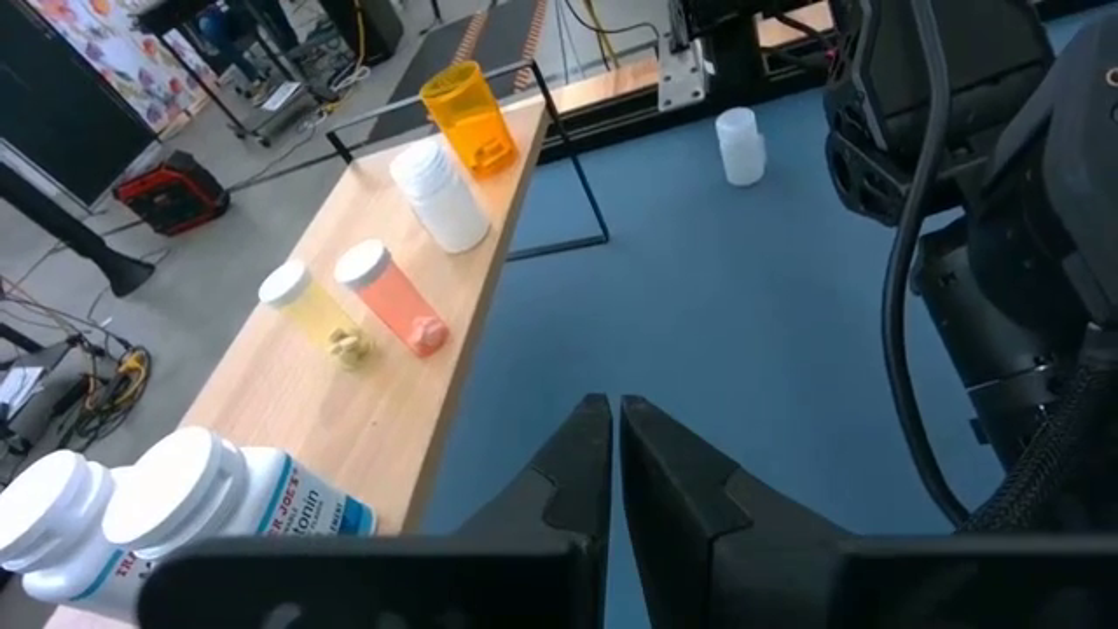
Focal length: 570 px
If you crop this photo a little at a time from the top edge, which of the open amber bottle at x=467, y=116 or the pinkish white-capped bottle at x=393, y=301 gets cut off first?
the open amber bottle
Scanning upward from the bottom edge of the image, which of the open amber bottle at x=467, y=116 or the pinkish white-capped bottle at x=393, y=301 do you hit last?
the open amber bottle
